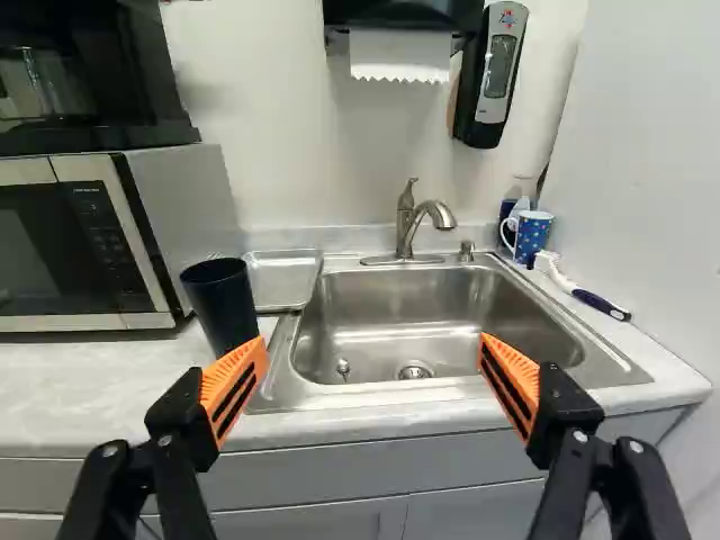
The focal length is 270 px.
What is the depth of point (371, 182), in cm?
80.8
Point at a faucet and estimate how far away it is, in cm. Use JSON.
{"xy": [443, 224], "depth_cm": 56.0}
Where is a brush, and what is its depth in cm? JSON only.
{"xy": [546, 259], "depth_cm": 73.4}
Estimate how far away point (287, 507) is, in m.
0.42
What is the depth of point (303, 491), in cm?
40.3
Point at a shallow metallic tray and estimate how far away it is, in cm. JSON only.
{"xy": [284, 276], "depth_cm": 72.3}
